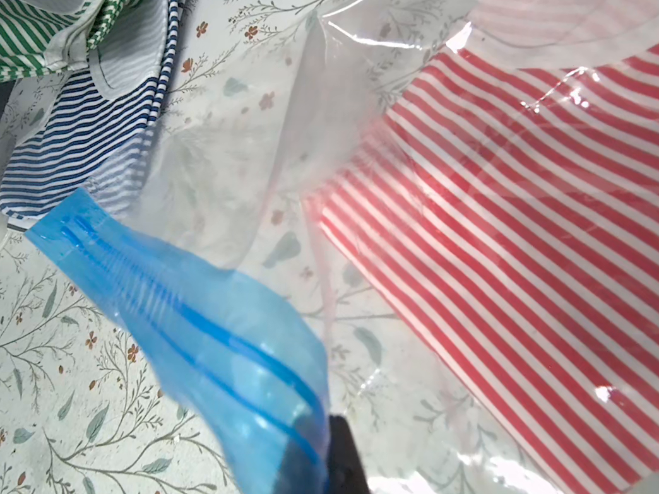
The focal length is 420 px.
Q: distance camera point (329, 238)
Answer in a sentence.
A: Point (329, 238) lies at roughly 27.3 cm from the camera.
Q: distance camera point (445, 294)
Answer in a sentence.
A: Point (445, 294) lies at roughly 22.3 cm from the camera.
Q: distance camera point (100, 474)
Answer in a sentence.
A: Point (100, 474) lies at roughly 33.9 cm from the camera.
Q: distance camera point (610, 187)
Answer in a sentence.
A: Point (610, 187) lies at roughly 19.1 cm from the camera.
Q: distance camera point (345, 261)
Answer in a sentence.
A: Point (345, 261) lies at roughly 26.9 cm from the camera.
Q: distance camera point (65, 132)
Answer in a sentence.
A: Point (65, 132) lies at roughly 45.6 cm from the camera.
